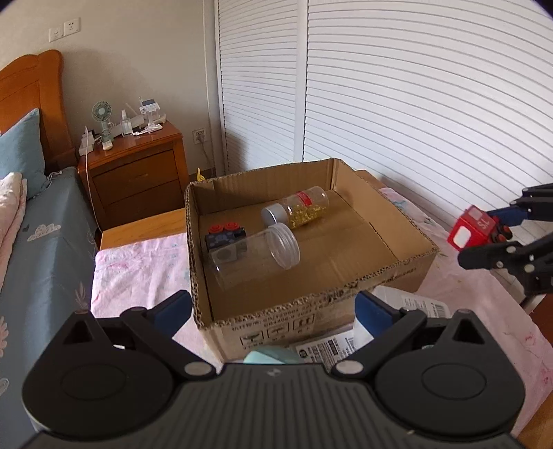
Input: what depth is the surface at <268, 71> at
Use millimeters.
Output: Estimated at 857 millimeters.
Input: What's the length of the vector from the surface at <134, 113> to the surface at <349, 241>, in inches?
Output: Estimated: 51.7 inches.
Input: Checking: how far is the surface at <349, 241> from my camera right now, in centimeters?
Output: It's about 34.4 centimeters away.
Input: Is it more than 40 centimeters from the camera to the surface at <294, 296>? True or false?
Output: False
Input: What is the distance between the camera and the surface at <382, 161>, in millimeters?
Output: I'd estimate 597 millimeters.
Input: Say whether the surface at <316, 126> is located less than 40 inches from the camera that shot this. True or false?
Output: True
